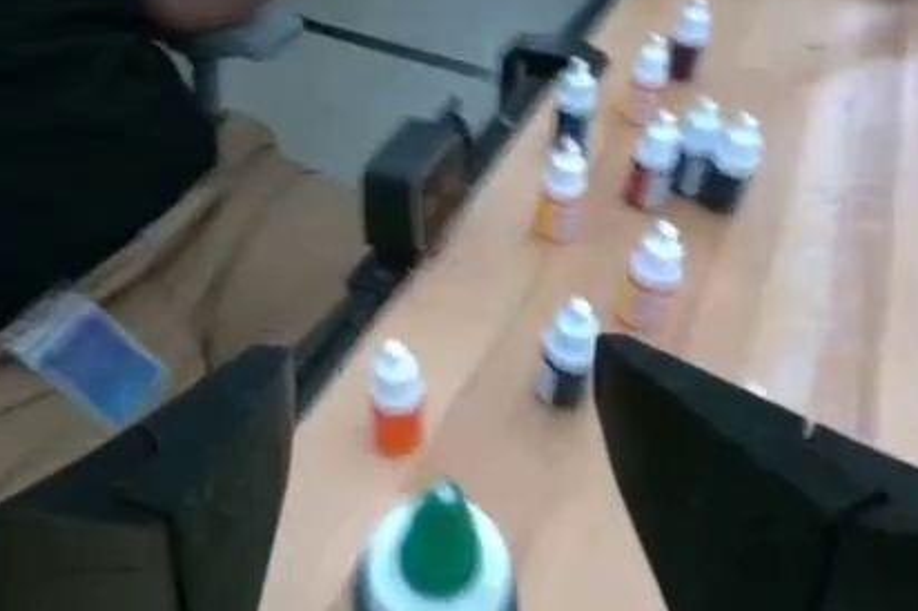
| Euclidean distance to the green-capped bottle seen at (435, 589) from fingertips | 0.05 m. |
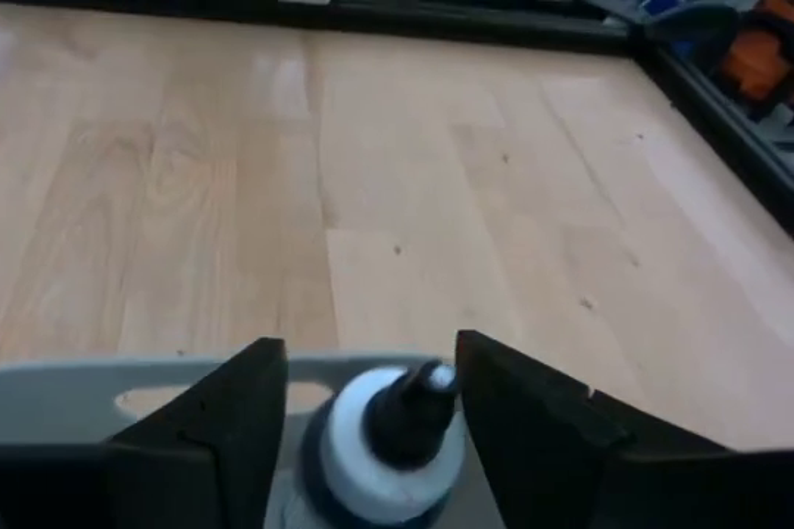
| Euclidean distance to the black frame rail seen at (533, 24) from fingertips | 0.40 m. |
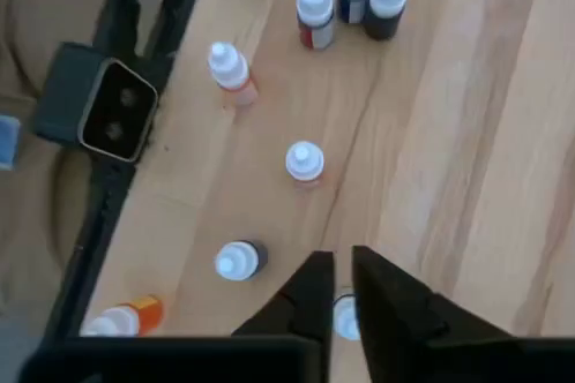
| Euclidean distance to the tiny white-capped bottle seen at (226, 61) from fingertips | 0.11 m. |
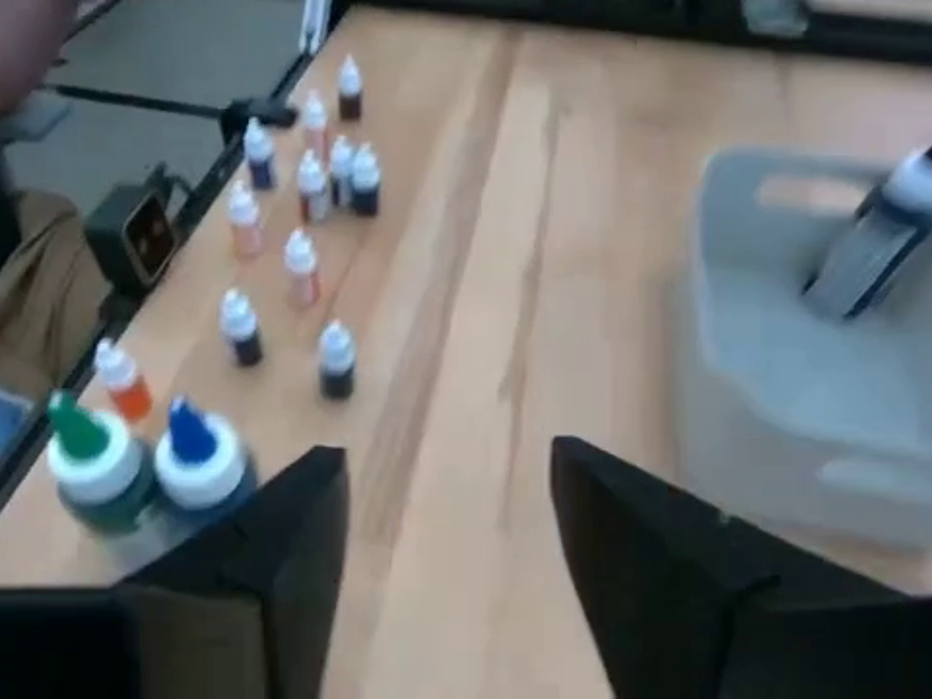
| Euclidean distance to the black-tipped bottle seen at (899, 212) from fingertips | 0.33 m. |
